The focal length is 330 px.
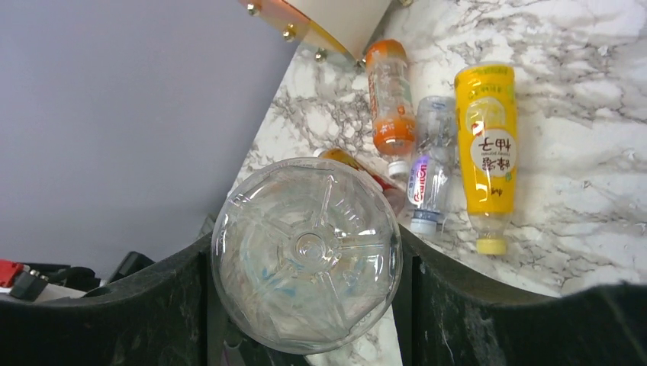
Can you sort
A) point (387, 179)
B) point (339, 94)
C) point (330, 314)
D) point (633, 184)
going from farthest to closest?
point (339, 94)
point (387, 179)
point (633, 184)
point (330, 314)

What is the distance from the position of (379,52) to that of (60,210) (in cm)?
70.2

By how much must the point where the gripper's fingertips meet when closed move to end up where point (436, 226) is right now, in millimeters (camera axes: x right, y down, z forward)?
(146, 33, 268)

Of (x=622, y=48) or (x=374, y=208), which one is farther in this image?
(x=622, y=48)

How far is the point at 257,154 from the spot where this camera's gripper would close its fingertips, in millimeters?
672

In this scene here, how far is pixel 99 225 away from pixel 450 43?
0.792 meters

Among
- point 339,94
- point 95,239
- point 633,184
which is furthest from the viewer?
point 95,239

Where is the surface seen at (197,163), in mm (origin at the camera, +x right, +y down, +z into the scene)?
(-313, -53, 803)

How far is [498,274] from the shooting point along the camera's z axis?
0.378 m

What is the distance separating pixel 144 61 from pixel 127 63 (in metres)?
0.031

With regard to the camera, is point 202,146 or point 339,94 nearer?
point 339,94

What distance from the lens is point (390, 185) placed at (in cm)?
45.6

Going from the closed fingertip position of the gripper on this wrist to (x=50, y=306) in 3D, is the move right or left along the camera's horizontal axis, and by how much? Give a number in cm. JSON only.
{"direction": "left", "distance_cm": 3.2}

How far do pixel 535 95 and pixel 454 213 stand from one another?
0.566ft

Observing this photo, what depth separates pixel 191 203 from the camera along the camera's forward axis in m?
0.837

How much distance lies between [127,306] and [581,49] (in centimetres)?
48.6

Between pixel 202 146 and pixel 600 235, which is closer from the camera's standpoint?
pixel 600 235

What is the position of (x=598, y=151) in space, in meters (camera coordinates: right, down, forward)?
(0.284, -0.035, 0.340)

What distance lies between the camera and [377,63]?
19.76 inches

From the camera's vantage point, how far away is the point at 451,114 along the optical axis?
0.432 m

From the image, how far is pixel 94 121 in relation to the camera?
0.647 metres

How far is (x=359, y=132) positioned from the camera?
581 mm

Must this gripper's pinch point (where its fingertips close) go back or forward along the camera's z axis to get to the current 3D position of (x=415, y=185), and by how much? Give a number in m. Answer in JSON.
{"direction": "forward", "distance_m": 0.266}

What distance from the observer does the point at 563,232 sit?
0.344 metres

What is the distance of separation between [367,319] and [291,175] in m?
0.051

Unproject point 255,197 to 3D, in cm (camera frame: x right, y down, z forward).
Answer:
(-2.2, 0.4, 10.6)

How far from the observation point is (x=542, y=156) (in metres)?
0.375
